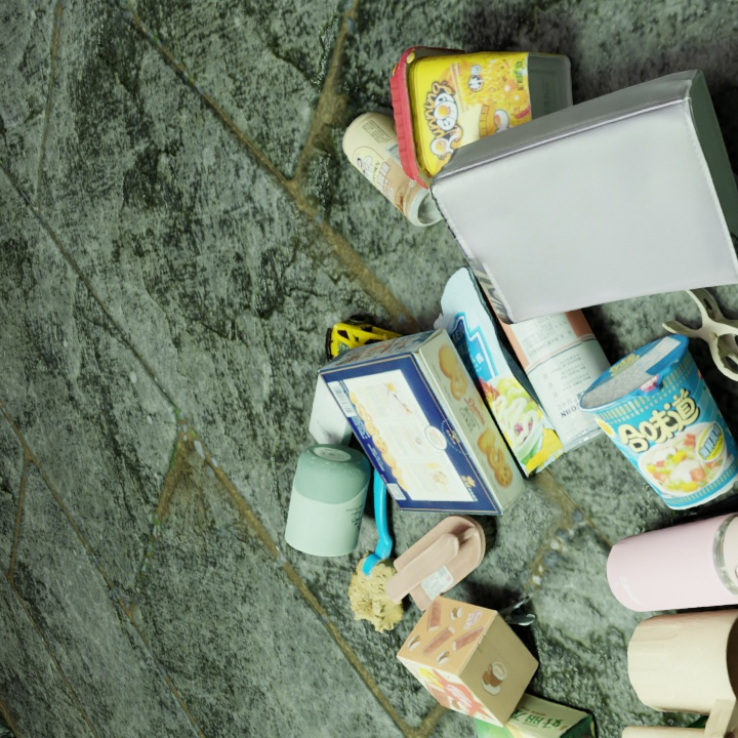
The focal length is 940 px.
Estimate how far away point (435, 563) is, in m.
0.952
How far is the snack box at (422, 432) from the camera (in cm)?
92.9
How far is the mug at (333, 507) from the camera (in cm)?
106.5
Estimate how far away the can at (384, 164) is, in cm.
89.6
